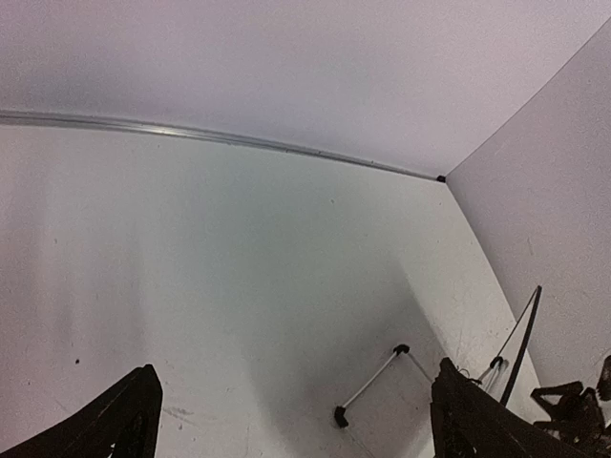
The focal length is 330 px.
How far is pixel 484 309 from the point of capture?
1.961 ft

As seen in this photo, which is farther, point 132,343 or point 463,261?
point 463,261

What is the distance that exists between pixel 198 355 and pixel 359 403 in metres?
0.20

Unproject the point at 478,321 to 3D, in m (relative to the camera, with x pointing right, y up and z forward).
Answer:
(0.365, -0.197, 0.565)

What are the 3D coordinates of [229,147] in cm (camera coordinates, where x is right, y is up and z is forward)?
(-10.5, 11.7, 48.6)

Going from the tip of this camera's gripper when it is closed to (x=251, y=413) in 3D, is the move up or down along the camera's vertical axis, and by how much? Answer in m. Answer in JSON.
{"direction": "down", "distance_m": 0.138}

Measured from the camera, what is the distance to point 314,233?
0.47 metres

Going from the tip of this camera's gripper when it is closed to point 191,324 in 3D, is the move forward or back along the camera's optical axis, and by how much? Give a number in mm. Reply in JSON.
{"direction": "forward", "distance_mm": 215}

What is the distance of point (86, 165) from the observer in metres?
0.34

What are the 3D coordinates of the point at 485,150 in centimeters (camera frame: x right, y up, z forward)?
(51.2, 19.8, 77.0)

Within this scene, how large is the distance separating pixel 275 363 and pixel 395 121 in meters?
0.51

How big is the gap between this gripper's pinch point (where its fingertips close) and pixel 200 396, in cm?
23.0

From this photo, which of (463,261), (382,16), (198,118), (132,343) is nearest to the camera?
(132,343)

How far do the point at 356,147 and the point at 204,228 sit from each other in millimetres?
396

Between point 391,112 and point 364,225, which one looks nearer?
point 364,225

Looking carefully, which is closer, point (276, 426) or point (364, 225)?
point (276, 426)

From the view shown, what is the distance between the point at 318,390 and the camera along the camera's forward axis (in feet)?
1.09

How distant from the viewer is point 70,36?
0.29 m

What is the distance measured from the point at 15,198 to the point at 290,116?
0.43 metres

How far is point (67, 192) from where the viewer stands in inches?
12.19

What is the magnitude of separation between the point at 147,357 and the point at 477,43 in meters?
0.69

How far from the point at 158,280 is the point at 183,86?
11.00 inches

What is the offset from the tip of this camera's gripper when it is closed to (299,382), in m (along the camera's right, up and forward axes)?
(0.002, -0.123, 0.235)

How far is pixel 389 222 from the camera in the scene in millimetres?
584

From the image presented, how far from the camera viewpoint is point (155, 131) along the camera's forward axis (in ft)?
1.47

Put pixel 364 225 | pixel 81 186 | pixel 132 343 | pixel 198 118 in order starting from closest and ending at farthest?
pixel 132 343 → pixel 81 186 → pixel 198 118 → pixel 364 225

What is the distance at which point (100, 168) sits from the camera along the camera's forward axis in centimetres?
35.1
